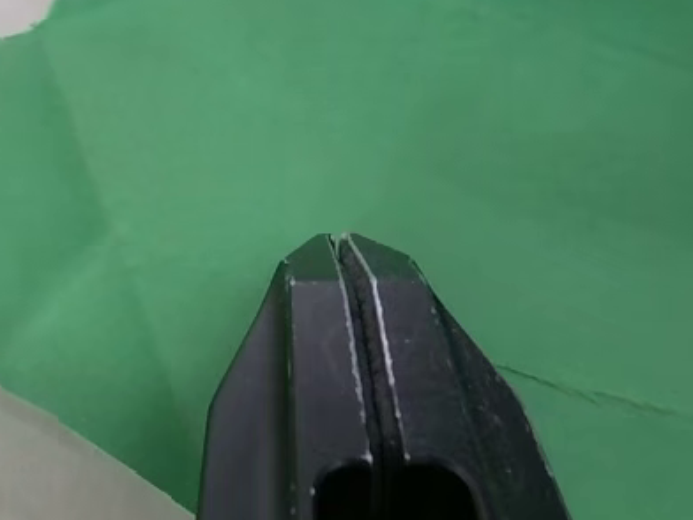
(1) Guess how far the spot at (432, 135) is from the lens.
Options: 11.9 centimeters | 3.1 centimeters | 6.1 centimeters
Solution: 11.9 centimeters
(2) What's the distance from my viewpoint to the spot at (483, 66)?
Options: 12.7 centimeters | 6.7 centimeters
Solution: 12.7 centimeters
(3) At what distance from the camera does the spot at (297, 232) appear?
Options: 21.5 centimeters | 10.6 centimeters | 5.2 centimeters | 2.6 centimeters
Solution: 10.6 centimeters
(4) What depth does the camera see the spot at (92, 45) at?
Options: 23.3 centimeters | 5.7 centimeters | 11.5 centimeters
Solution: 11.5 centimeters
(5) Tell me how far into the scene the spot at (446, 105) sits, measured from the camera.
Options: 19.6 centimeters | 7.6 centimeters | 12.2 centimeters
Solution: 12.2 centimeters
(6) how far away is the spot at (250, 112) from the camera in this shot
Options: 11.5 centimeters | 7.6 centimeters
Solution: 11.5 centimeters
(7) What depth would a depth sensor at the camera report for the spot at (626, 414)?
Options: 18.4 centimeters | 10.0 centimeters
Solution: 10.0 centimeters
